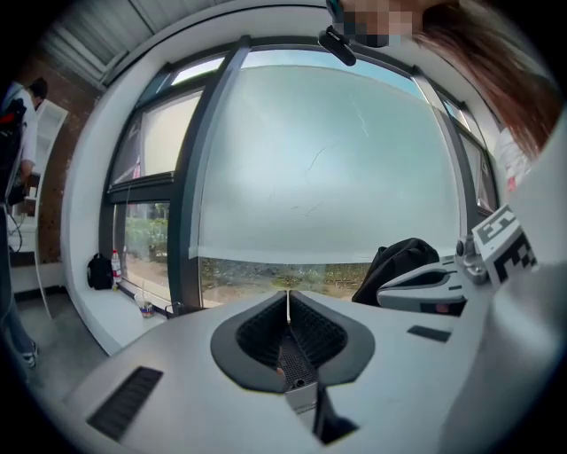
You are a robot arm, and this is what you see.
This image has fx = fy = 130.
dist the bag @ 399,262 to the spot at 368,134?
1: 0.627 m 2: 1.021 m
1
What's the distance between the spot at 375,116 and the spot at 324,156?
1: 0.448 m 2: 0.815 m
1
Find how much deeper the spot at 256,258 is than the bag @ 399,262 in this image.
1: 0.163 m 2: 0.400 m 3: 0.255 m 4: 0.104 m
3
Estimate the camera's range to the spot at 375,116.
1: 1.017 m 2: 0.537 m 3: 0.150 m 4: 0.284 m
2
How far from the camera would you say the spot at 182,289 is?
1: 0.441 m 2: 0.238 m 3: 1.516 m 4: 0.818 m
1
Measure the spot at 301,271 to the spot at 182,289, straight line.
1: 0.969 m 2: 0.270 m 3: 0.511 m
3
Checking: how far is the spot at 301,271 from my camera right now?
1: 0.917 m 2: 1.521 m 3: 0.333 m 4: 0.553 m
4
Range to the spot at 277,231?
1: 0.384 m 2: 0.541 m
2
